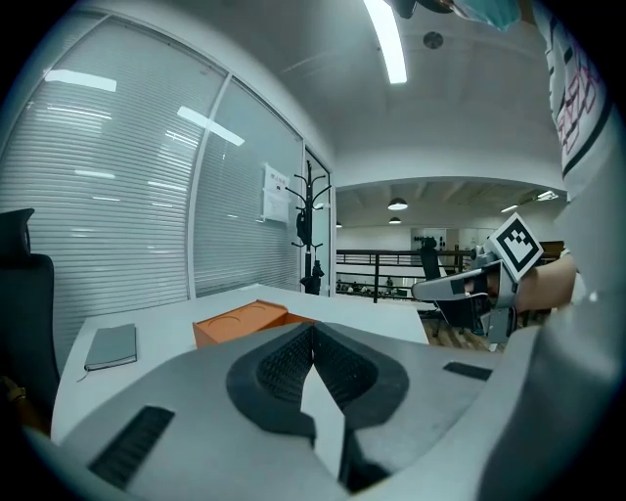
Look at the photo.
What depth does the camera see the spot at x=308, y=314 at? Say it as you would aloud.
=> Fifty-eight centimetres
Would you say the spot at x=260, y=143 lies more than 220 centimetres from where the camera is? Yes or no?
=> No
In this picture, how far from the camera is the spot at x=438, y=320? Say it as you would aloud.
=> One hundred sixty centimetres
Compute the norm of the vector from the spot at x=198, y=344 to the spot at x=398, y=174. Say it as you would aloud.
=> Two hundred eighty-five centimetres
What is the distance between the camera and the spot at x=398, y=174? Say it as you would aloud.
=> Two hundred three centimetres
How far away from the viewer does the spot at x=198, y=344 sit? Say it as you would aloud.
=> Twenty-nine centimetres
Is it the spot at x=394, y=173 or the spot at x=253, y=291 that's closer to the camera?
=> The spot at x=253, y=291
